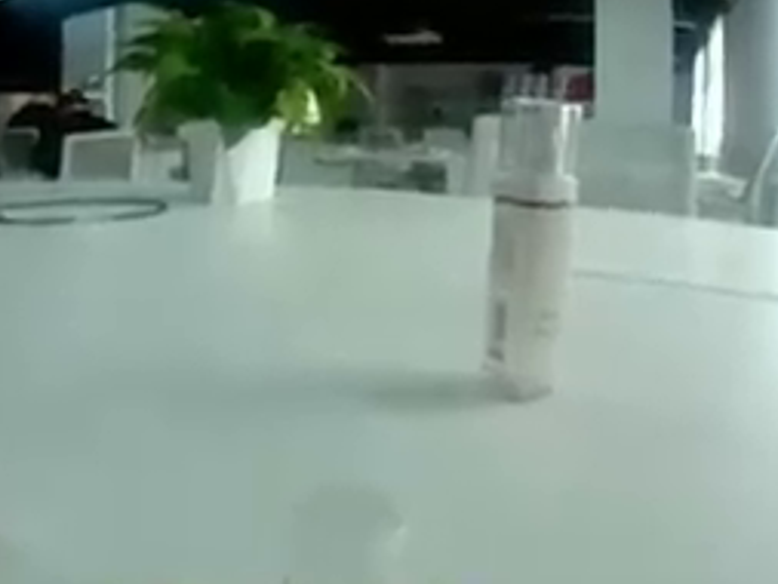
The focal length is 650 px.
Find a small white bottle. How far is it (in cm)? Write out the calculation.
Position in the image: (536, 192)
Endpoints: (492, 244), (569, 252)
Span in the image = sqrt((569 - 492)**2 + (252 - 244)**2) = 77 px
Real span ~ 3.2 cm
Depth = focal length * real span / span in the image = 650 * 3.2 / 77 = 27.0 cm
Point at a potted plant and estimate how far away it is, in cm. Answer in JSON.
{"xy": [235, 75], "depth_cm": 88.5}
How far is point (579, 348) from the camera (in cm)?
33.1
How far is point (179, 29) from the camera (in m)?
0.879
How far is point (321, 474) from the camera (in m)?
0.204
